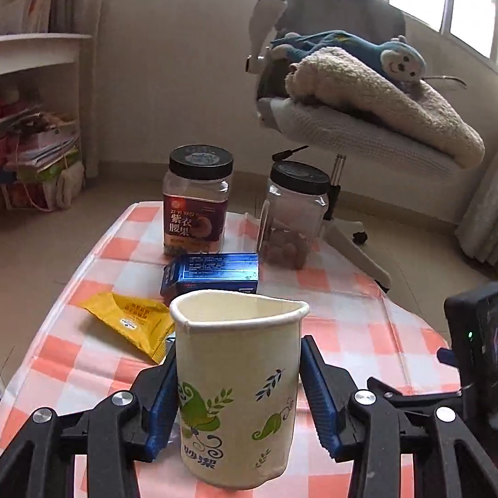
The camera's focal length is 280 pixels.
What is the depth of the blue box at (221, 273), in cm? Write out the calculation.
Real size ≈ 13.3 cm
Edges: (163, 278), (258, 270)
Apparent size = √((258 − 163)² + (278 − 270)²) = 95 px
Depth = focal length × real size ÷ apparent size = 280 × 13.3 ÷ 95 = 39.2 cm
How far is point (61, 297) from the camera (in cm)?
35.0
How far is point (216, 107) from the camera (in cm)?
105.7
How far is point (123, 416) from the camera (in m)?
0.068
